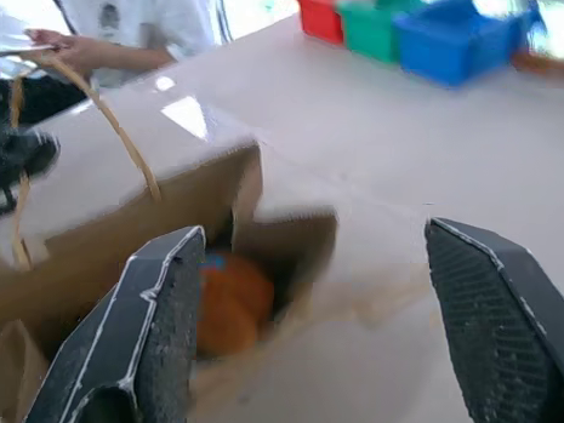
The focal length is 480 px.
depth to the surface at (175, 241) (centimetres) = 8.7
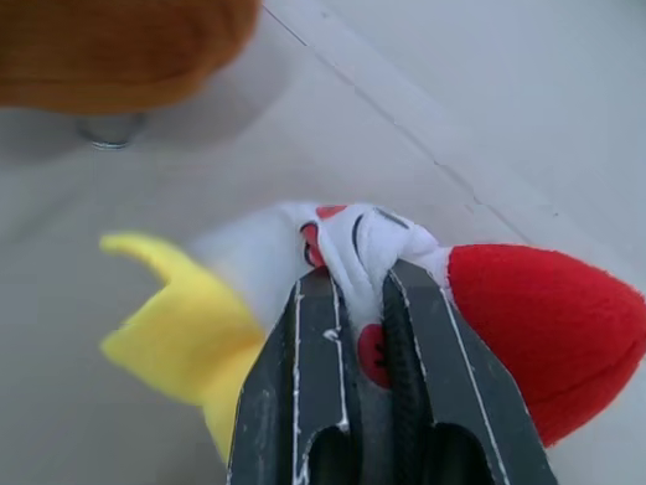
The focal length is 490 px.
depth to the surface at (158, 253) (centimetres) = 10.4
